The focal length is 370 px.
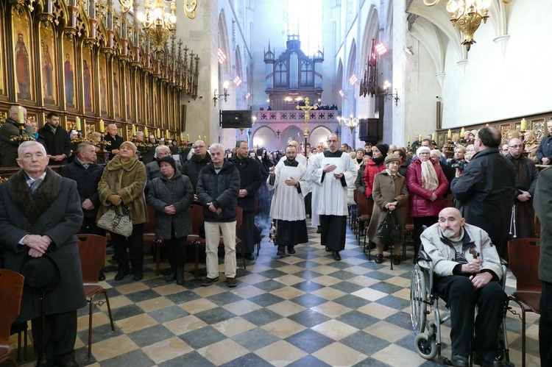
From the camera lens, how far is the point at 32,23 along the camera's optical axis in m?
7.01

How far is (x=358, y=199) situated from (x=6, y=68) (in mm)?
6445

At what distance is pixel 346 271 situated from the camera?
5.19 meters

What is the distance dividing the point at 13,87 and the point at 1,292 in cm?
562

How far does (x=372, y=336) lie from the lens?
130 inches

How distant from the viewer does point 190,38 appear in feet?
49.2

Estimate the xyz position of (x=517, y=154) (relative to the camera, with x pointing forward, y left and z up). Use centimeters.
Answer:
(508, -329, 39)

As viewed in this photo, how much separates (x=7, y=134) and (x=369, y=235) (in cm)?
527

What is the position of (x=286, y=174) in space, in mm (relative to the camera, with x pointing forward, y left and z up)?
(6023, -173, 143)

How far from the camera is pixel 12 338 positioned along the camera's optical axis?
330 centimetres

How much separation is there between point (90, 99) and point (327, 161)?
6339 mm

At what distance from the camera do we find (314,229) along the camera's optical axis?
8.17 meters

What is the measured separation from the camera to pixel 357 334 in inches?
131

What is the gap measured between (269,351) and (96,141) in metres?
5.07

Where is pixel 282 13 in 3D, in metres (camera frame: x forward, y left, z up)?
(35.59, -0.60, 16.24)

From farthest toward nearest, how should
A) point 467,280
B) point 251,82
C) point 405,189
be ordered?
point 251,82
point 405,189
point 467,280

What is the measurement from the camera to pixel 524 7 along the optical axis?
7859 mm

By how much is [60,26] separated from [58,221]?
22.7 feet

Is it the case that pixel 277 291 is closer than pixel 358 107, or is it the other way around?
pixel 277 291

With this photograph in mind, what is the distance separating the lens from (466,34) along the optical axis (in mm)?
6969

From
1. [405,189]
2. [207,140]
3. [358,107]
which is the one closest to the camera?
[405,189]

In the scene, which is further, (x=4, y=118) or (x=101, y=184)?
(x=4, y=118)

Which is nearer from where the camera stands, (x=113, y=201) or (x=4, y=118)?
(x=113, y=201)
